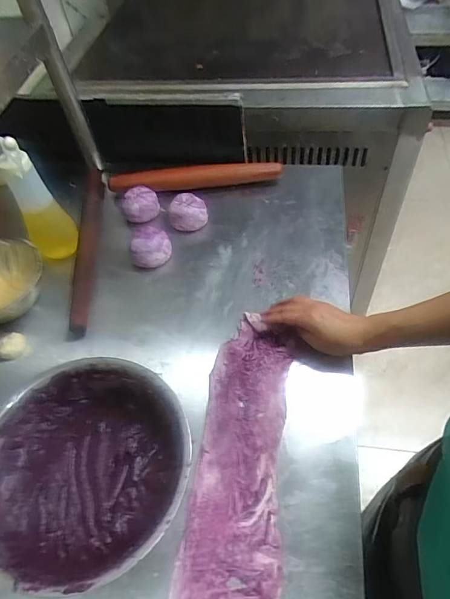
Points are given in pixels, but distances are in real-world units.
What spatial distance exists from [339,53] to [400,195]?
37.5cm

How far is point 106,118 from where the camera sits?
90.8cm

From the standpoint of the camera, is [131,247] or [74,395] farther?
[131,247]

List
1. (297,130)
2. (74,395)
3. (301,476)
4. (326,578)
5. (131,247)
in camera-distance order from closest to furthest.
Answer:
1. (326,578)
2. (301,476)
3. (74,395)
4. (131,247)
5. (297,130)

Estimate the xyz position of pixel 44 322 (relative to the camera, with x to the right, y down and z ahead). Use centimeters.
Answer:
(-31.3, 3.9, 72.4)

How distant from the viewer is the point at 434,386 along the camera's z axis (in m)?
1.398

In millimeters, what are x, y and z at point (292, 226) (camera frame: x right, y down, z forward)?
(123, -134, 763)

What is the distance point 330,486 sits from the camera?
50.5 cm

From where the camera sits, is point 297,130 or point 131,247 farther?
point 297,130

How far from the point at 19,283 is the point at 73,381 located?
301mm

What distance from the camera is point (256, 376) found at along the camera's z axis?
1.954 feet

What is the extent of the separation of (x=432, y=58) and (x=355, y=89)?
1.564m

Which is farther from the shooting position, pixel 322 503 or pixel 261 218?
pixel 261 218

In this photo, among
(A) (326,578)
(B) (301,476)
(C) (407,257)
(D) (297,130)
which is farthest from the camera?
(C) (407,257)

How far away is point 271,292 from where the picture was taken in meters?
0.680

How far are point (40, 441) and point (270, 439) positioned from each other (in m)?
0.303

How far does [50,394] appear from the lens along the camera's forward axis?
0.554 meters

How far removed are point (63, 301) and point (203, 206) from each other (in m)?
0.315

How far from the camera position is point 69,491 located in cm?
51.7

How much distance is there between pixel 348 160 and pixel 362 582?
0.807 metres

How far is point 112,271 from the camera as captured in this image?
742 millimetres

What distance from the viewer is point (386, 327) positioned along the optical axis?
54.6 cm

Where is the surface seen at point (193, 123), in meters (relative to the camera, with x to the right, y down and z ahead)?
(-0.065, -0.371, 0.876)
